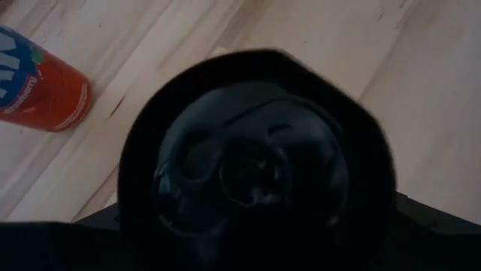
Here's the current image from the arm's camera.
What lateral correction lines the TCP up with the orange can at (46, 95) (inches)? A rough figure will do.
left: 6 in
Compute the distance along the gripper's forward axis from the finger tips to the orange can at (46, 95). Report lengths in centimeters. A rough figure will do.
9 cm
